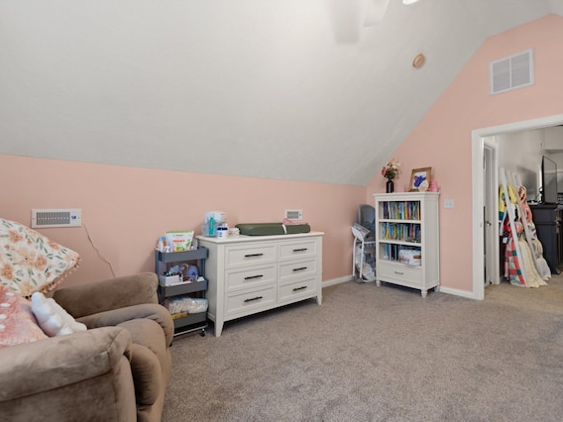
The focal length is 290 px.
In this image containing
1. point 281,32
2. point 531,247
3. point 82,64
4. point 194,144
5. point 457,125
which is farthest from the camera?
point 531,247

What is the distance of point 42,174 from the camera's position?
2.15 metres

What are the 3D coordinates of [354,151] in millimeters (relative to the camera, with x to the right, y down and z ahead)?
(941, -773, 3751)

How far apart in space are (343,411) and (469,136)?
3334mm

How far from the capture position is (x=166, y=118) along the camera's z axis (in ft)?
7.69

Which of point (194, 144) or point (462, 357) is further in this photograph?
point (194, 144)

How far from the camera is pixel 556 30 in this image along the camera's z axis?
2.85 meters

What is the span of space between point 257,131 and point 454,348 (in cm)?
245

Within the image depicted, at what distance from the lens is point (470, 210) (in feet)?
11.2

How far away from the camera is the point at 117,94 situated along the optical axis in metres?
2.06

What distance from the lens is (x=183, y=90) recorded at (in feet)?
7.36

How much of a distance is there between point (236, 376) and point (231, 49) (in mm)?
2244

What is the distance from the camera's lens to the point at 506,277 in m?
4.24

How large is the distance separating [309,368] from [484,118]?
10.9 ft

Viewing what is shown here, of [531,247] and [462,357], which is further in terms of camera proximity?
[531,247]

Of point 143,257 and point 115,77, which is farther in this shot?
point 143,257

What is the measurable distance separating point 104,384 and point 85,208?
1.78 meters

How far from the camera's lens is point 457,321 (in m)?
2.69

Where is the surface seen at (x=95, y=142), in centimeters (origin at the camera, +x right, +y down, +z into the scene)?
(-138, -51, 224)

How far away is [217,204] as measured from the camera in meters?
2.99

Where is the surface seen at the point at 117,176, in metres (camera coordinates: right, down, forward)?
(-1.33, -0.28, 2.43)

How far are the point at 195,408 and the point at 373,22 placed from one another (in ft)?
8.74

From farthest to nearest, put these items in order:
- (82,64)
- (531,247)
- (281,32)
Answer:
(531,247) > (281,32) > (82,64)
